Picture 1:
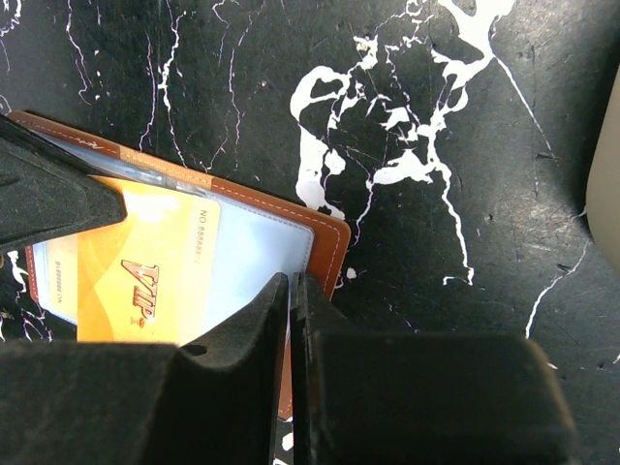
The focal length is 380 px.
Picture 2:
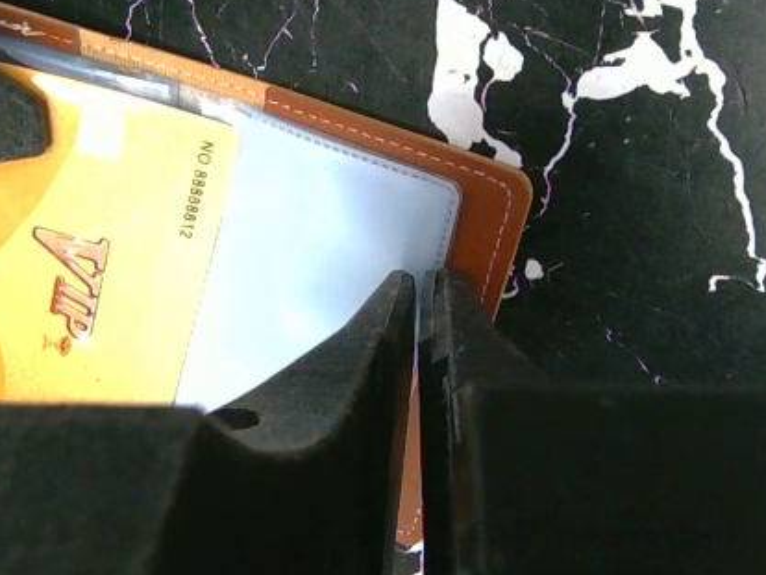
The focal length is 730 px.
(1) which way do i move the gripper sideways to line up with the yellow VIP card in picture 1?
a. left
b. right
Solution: a. left
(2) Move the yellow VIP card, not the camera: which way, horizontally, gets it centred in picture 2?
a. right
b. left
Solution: a. right
